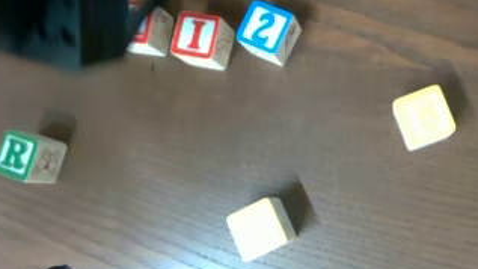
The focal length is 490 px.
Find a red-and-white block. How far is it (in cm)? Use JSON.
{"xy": [204, 37], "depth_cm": 32.1}
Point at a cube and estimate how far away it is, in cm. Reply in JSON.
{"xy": [422, 112], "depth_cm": 29.0}
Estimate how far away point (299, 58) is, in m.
0.340
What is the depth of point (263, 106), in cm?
33.9
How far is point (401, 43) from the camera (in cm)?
32.9
